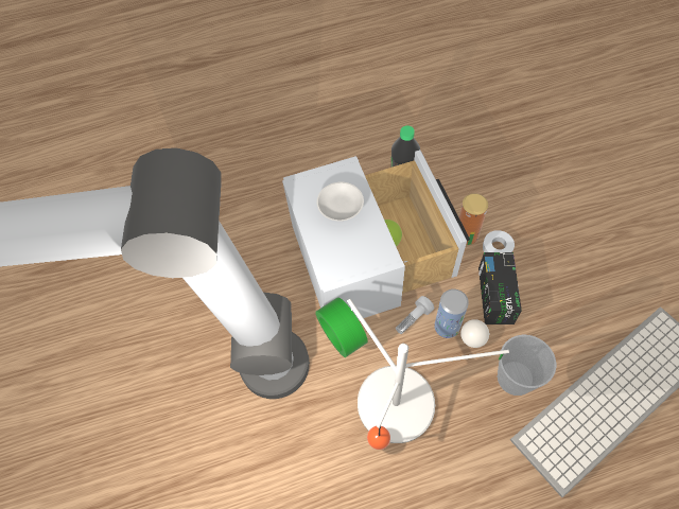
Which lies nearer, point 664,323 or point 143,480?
point 143,480

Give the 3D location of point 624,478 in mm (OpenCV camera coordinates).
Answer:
(522, 411, 1089)

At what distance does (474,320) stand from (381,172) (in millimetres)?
369

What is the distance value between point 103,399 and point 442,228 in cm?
77.4

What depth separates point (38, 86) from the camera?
1.65 meters

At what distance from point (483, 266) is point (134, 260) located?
0.78 metres

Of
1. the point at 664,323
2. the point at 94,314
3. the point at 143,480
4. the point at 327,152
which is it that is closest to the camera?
the point at 143,480

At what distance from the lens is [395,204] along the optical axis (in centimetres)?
138.3

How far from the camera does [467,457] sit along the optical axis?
3.673 feet

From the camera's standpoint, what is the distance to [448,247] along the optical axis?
47.93 inches

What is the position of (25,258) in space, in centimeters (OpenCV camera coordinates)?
(-39.0, 0.5, 73.8)

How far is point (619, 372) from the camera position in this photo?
1170 mm

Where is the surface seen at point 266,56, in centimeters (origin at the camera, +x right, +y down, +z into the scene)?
(-20.3, -55.3, 166.0)

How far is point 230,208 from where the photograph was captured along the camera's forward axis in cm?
141.9

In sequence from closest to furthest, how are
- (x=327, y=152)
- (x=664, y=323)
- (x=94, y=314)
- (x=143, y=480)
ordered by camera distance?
(x=143, y=480) → (x=664, y=323) → (x=94, y=314) → (x=327, y=152)

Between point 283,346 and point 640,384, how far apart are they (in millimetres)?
699

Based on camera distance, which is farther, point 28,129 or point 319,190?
point 28,129

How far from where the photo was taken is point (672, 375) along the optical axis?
1.16m

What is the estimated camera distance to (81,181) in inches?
58.20

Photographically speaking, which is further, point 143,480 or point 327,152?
point 327,152

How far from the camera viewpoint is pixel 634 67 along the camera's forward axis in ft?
5.17

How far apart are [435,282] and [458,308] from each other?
0.18m

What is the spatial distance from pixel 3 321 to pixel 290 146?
30.24 inches
